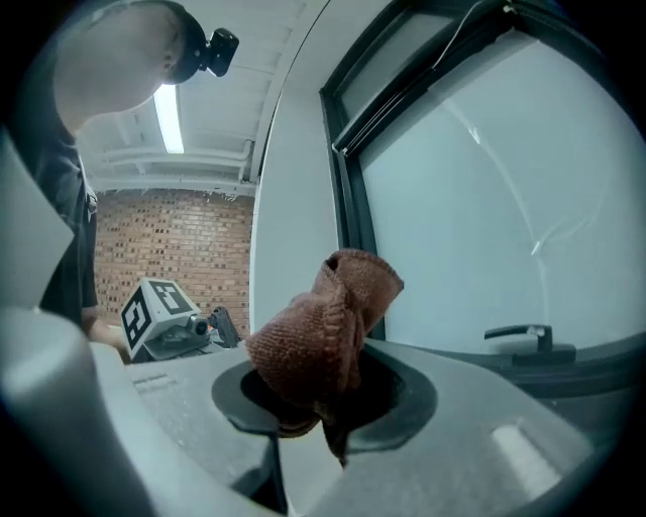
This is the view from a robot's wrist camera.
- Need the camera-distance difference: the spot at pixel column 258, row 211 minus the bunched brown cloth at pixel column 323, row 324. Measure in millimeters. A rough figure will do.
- approximately 378 mm
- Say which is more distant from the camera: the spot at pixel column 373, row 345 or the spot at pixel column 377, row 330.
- the spot at pixel column 377, row 330
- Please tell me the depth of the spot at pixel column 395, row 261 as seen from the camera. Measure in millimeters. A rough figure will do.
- approximately 439 mm
